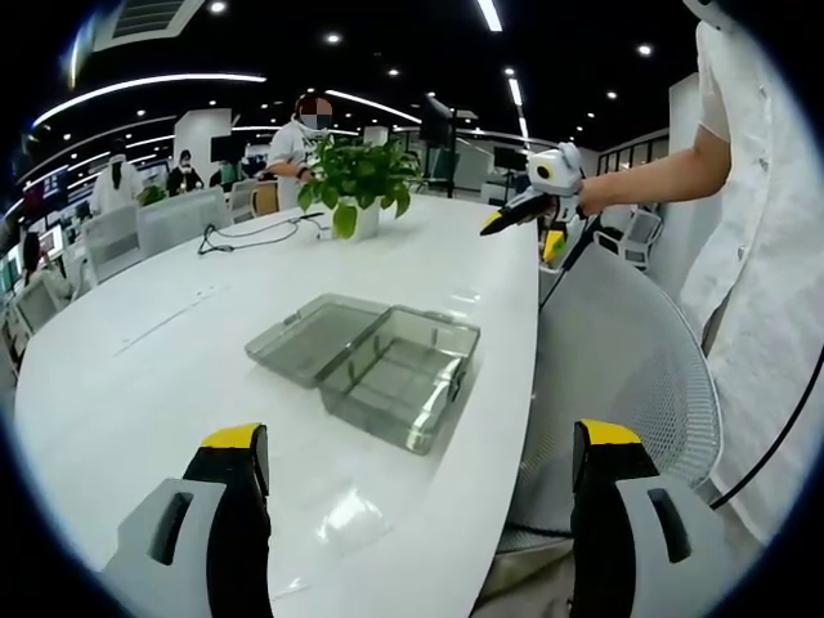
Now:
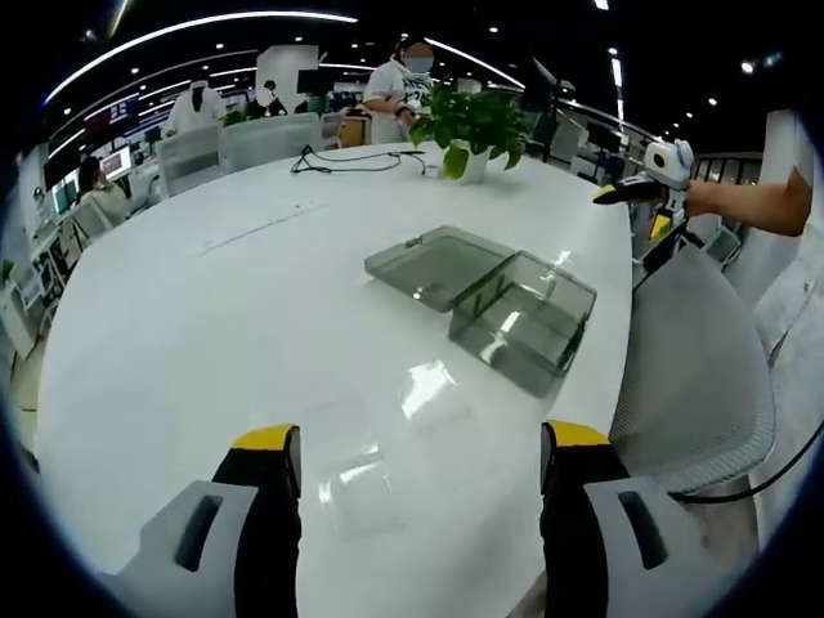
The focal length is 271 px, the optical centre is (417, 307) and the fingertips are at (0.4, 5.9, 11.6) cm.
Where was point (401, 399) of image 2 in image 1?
[284, 480]
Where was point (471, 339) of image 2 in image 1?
[349, 408]
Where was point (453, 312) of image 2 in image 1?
[319, 388]
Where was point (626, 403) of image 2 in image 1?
[545, 435]
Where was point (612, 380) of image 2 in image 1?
[517, 415]
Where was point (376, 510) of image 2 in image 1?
[278, 578]
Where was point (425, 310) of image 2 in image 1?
[300, 389]
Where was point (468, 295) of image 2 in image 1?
[336, 366]
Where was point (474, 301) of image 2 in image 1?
[347, 370]
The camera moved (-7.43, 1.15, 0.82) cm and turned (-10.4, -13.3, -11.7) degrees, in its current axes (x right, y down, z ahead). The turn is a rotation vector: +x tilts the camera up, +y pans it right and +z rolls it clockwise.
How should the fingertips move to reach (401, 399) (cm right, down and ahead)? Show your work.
Match in image 1: (284, 480)
Lens distortion: too large to triangulate
Depth by eye ≈ 20.6 cm
Right of the camera ≈ -1.3 cm
Down from the camera ≈ 7.3 cm
Offset = (right, down, depth) − fingertips = (-1.3, 7.3, 20.6) − (0.4, 5.9, 11.6) = (-1.7, 1.4, 9.0) cm
Between the fingers? no
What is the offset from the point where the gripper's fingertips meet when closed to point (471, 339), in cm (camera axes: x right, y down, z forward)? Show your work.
Match in image 1: (349, 408)
Lens distortion: too large to triangulate
Depth by eye ≈ 23.7 cm
Right of the camera = (x − centre x) × depth / focal length = (471 − 417) × 23.7 / 271 = 4.7 cm
Down from the camera = (y − centre y) × depth / focal length = (339 − 307) × 23.7 / 271 = 2.8 cm
Offset = (right, down, depth) − fingertips = (4.7, 2.8, 23.7) − (0.4, 5.9, 11.6) = (4.3, -3.1, 12.1) cm
Between the fingers? no
